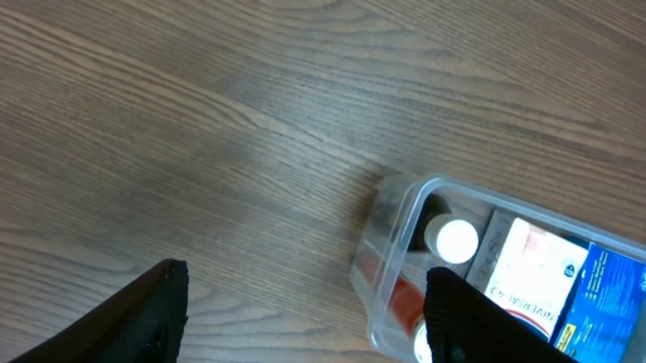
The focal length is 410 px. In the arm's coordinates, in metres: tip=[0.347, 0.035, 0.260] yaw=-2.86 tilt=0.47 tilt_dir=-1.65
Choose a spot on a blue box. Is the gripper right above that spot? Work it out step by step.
Blue box: pixel (593, 338)
Spot straight below the gripper: (249, 170)
Offset right in the image: about 0.318 m
Offset up in the image: about -0.158 m
Image right, in the arm's axes = (cos(yaw), sin(yaw)) = (cos(-2.86), sin(-2.86)) = (-0.961, -0.278)
Image up, in the arm's axes = (-sin(yaw), cos(yaw)) = (0.278, -0.961)
Move = offset right * image right + offset up * image up = 0.318 * (-0.961, -0.278) + (-0.158) * (0.278, -0.961) = (-0.350, 0.063) m
Target = tip + move = (0.347, 0.035) + (-0.350, 0.063) = (-0.003, 0.098) m
Length of the move = sqrt((-0.350)^2 + 0.063^2) = 0.356 m
Lined up (within 0.02 m)? 0.356 >= 0.02, so no
